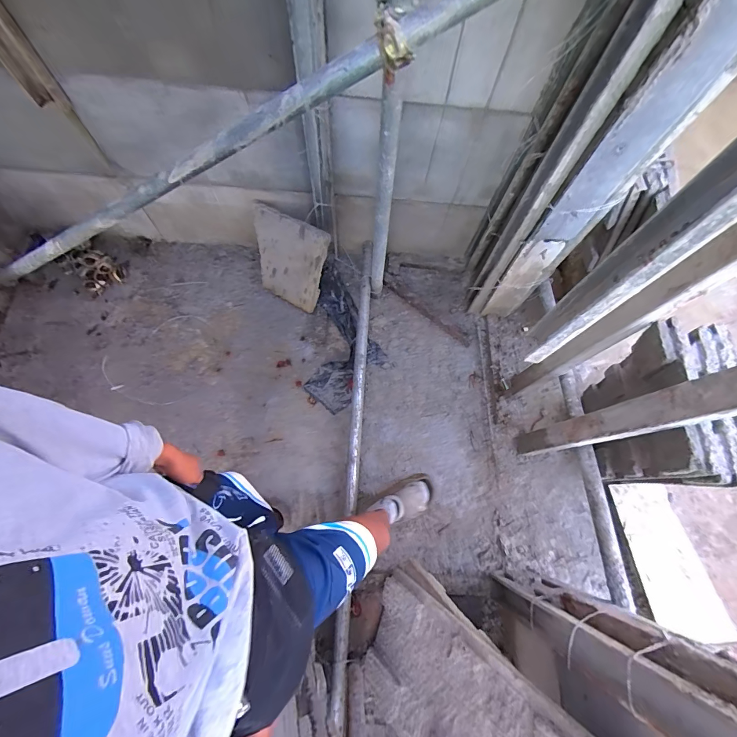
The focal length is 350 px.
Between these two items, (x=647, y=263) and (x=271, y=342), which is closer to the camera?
(x=647, y=263)

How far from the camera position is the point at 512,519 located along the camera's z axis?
1312mm

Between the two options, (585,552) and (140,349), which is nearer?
(585,552)

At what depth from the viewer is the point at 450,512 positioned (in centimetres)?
131.2

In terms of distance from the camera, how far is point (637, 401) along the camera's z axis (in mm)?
837

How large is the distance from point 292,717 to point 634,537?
1.241 m

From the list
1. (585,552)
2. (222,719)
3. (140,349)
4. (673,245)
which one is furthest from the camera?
(140,349)

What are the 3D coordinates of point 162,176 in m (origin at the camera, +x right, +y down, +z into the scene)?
(-0.509, -0.473, 0.870)

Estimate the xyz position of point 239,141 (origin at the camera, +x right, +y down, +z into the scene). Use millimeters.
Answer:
(-287, -506, 786)

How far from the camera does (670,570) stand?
1.227m

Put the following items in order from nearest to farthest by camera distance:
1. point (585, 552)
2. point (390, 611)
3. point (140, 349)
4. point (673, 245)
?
point (673, 245) → point (390, 611) → point (585, 552) → point (140, 349)

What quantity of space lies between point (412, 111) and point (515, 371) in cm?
103.1

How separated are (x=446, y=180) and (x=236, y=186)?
2.492 ft

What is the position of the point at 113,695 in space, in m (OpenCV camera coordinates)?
(-0.168, 0.216, 0.232)

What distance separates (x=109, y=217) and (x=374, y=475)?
3.875 ft

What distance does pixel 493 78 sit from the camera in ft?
3.069

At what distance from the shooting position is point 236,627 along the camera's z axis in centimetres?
40.3

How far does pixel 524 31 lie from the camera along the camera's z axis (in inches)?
33.01

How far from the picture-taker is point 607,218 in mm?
1080

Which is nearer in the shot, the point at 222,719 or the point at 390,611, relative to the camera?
the point at 222,719

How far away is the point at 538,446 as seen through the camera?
4.079ft

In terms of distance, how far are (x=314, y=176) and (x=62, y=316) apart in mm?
1220

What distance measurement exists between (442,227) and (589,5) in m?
0.727
